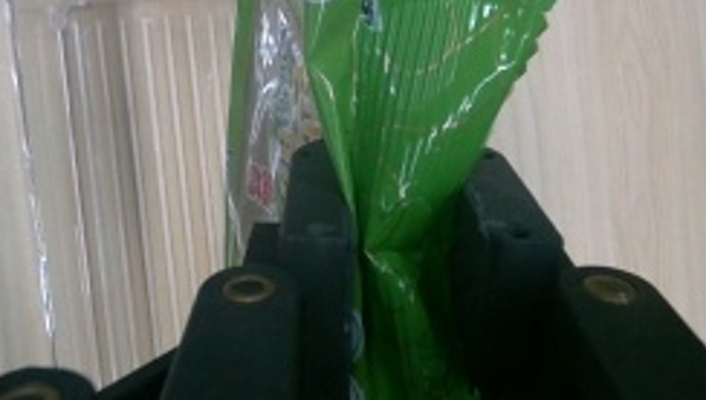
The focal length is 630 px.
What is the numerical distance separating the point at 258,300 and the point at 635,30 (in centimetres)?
34.7

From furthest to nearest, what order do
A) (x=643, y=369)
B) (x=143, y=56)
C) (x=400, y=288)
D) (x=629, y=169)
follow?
(x=629, y=169) > (x=143, y=56) > (x=400, y=288) > (x=643, y=369)

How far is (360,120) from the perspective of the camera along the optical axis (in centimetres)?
8.3

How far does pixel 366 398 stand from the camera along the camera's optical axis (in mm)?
87

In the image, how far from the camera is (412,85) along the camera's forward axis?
0.081 meters

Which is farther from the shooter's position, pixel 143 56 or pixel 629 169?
pixel 629 169

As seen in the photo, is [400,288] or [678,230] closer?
[400,288]

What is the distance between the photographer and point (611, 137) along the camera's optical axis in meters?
0.356

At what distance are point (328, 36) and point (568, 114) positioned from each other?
0.297 m

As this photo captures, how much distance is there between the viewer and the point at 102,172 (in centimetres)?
29.1

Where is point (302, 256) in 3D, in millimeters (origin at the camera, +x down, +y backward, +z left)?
(7, -77, 6)

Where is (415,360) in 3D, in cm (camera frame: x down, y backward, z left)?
(2.0, -8.2, -0.8)

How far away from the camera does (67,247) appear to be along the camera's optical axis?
29.1cm

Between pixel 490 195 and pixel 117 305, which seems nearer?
pixel 490 195

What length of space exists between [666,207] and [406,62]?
13.35 inches

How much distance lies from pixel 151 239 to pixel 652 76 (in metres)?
0.288

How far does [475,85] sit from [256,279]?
3.7cm

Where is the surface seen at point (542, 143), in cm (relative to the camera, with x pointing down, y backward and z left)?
(-3.1, -34.6, -10.4)

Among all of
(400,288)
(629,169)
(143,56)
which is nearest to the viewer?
(400,288)

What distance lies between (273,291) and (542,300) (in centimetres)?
3.3

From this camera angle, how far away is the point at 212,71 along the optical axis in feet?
0.981

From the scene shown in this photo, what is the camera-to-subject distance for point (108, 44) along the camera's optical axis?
28.6 centimetres

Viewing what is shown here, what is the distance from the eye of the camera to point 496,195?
0.086 metres
